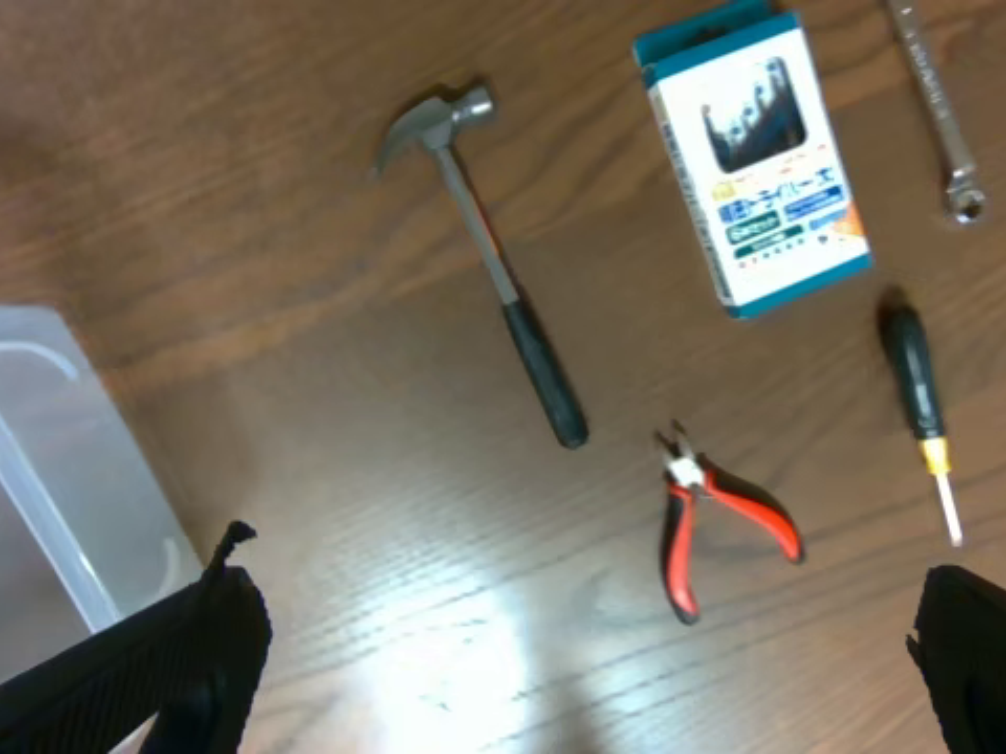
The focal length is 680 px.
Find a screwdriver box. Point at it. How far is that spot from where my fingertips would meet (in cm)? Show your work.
Where the fingertips would meet: at (583, 623), depth ≈ 9.5 cm
Screwdriver box: at (728, 65), depth ≈ 32.4 cm
Forward = object depth − fingertip depth = 32.4 − 9.5 = 22.9 cm
Right of the fingertips ≈ 6.9 cm
Down from the fingertips ≈ -18.2 cm
Distance = √(forward² + right² + down²) = √(22.9² + 6.9² + (-18.2)²) = 30.1 cm
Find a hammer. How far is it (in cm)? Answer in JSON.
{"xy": [434, 118], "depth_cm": 31.6}
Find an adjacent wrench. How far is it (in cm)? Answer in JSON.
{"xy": [965, 200], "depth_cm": 36.9}
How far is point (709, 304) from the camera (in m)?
0.362
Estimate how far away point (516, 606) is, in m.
0.371
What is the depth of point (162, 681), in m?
0.075
